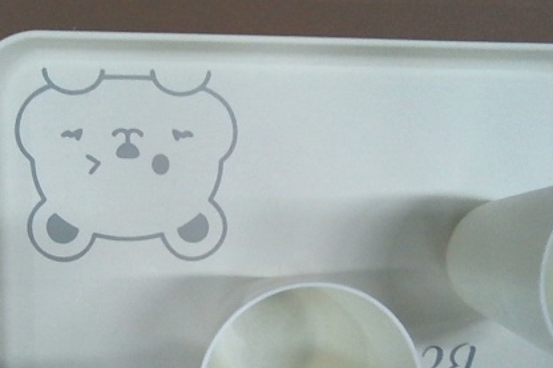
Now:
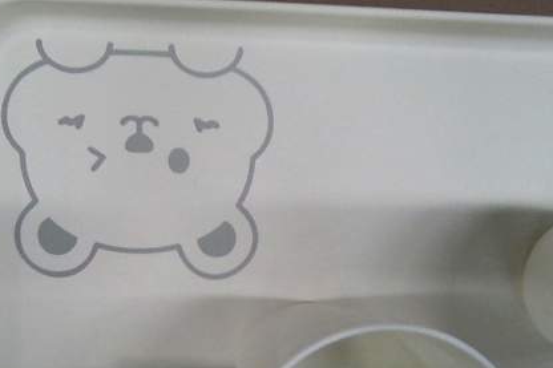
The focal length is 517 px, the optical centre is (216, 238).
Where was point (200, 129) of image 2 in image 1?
[177, 138]
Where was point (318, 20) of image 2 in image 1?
[271, 47]
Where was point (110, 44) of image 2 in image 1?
[103, 71]
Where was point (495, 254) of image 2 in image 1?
[424, 235]
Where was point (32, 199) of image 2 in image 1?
[41, 199]
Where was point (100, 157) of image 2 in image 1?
[96, 163]
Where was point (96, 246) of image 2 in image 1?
[94, 235]
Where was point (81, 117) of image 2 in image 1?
[80, 131]
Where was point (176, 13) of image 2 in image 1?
[155, 45]
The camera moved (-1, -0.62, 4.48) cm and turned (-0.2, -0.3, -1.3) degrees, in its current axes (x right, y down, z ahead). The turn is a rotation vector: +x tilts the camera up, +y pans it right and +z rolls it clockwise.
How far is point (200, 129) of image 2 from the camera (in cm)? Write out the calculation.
Match in image 1: (177, 138)
Lens distortion: small
With the camera's turn undone = (177, 138) rotated by (0.2, 0.3, 1.3) degrees = (182, 135)
Parallax in x = 182 - 200 = -18 px
Pixels from centre = 182 - 216 = -34 px
Depth = (focal length * move right - pixels from centre * move ahead) / parallax = (517 * (-1) - (-34) * 4.48) / (-18) = (-517 - (-152.32)) / (-18) = -364.68 / (-18) = 20.3 cm
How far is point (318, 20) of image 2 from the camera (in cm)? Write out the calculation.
Match in image 1: (271, 47)
Lens distortion: small
With the camera's turn undone = (271, 47) rotated by (0.2, 0.3, 1.3) degrees = (278, 46)
Parallax in x = 278 - 318 = -40 px
Pixels from centre = 278 - 216 = 62 px
Depth = (focal length * move right - pixels from centre * move ahead) / parallax = (517 * (-1) - 62 * 4.48) / (-40) = (-517 - 277.76) / (-40) = -794.76 / (-40) = 19.9 cm
